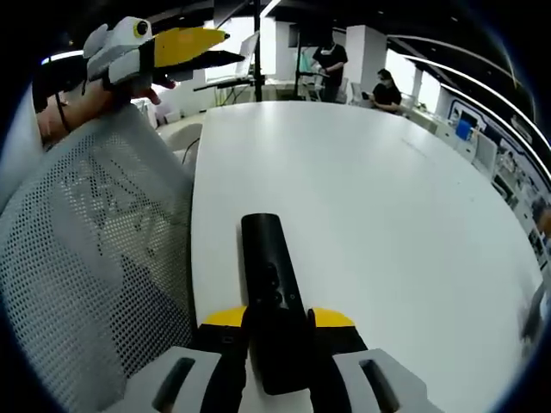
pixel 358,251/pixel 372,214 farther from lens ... Pixel 372,214.
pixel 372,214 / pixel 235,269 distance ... 6.4 in.
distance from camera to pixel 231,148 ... 12.1 in.
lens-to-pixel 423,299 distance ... 4.6 in.
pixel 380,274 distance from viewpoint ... 5.6 in.
